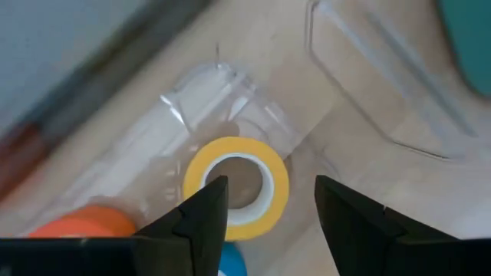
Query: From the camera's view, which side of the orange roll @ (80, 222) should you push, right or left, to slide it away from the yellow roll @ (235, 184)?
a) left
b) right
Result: b)
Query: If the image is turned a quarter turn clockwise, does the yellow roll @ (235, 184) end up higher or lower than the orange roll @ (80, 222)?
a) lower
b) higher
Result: a)
